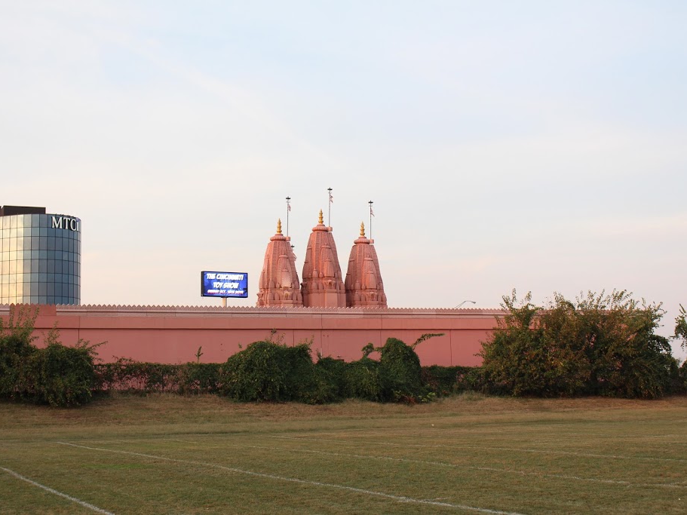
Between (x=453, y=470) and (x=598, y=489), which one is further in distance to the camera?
(x=453, y=470)

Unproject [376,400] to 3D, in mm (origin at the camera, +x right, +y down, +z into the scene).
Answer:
(1338, 5752, 35339)

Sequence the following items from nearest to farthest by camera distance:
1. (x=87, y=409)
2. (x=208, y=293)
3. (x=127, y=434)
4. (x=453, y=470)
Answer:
(x=453, y=470) < (x=127, y=434) < (x=87, y=409) < (x=208, y=293)

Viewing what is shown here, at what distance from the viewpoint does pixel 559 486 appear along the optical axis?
1235cm

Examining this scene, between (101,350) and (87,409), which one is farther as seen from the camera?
(101,350)

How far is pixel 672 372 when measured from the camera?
135 ft

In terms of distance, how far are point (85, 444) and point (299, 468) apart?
29.6 ft

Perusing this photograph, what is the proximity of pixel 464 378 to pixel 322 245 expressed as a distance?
132 ft

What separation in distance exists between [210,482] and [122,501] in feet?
5.84

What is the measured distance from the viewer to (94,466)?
1567 cm

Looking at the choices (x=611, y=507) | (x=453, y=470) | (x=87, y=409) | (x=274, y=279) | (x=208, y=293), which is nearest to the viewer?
(x=611, y=507)

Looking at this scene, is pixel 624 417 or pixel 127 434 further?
pixel 624 417

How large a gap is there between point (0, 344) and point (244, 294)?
103ft

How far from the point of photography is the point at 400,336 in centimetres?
4412

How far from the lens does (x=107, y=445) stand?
839 inches

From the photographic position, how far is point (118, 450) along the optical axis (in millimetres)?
19218

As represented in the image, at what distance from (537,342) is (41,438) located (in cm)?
2233

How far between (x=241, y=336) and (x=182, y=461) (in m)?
25.1

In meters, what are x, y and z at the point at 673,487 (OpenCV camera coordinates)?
(4.55, 3.18, 12.09)

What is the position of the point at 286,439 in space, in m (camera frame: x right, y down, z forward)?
(-1.45, 4.68, 22.54)

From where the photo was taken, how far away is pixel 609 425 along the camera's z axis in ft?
88.9

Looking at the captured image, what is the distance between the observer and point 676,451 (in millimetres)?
16278

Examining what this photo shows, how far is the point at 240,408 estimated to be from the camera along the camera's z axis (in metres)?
32.5
